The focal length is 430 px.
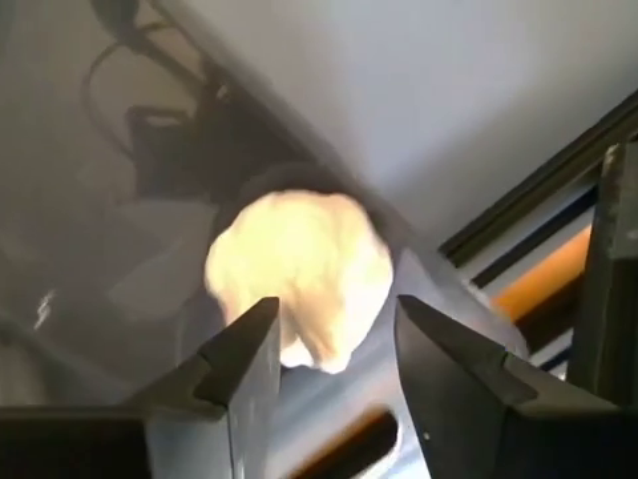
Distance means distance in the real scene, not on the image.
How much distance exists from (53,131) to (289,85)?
0.088 metres

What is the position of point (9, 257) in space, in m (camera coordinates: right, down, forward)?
(-0.126, 0.007, 0.170)

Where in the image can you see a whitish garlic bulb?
(298, 272)

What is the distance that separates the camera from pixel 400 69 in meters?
0.165

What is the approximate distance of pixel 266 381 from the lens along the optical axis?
3.13 inches

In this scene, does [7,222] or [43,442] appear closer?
[43,442]

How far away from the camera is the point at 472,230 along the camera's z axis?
184mm

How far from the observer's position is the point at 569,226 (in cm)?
17.2

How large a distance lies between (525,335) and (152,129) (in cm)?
17.8

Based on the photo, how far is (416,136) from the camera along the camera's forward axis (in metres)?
0.177

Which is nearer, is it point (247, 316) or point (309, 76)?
point (247, 316)

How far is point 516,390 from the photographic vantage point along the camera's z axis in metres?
0.063

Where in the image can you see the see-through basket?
(37, 200)

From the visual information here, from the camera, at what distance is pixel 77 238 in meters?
0.170

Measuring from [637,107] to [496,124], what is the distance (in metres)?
0.054

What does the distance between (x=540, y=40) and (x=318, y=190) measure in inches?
4.04

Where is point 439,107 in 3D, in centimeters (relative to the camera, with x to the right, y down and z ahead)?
(4.7, -5.2, 17.4)

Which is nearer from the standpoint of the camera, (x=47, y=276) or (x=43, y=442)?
(x=43, y=442)

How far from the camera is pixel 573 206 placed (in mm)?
173
